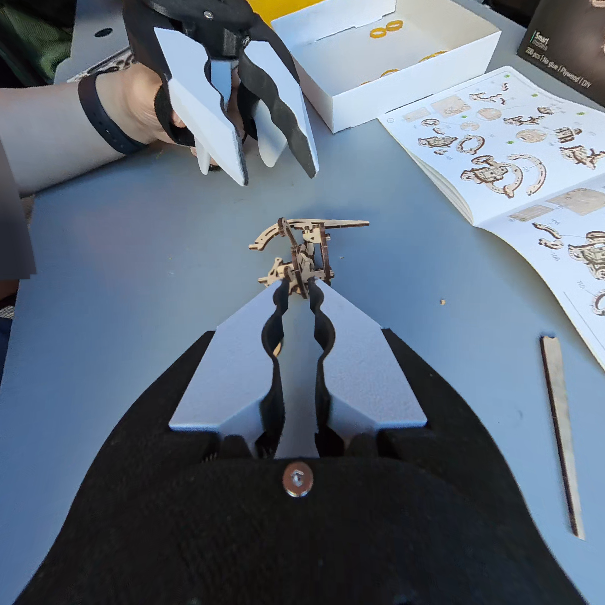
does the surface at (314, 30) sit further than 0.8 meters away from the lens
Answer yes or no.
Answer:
No.
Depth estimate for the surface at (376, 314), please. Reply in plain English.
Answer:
The scene depth at the surface at (376, 314) is 0.18 meters.
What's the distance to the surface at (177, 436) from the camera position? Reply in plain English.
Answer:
The camera sees the surface at (177, 436) at a depth of 0.06 meters.
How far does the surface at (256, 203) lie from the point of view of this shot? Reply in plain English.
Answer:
The surface at (256, 203) has a depth from the camera of 0.23 meters.
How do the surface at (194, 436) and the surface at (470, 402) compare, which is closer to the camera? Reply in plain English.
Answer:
Between the surface at (194, 436) and the surface at (470, 402), the one that comes first in depth is the surface at (194, 436).
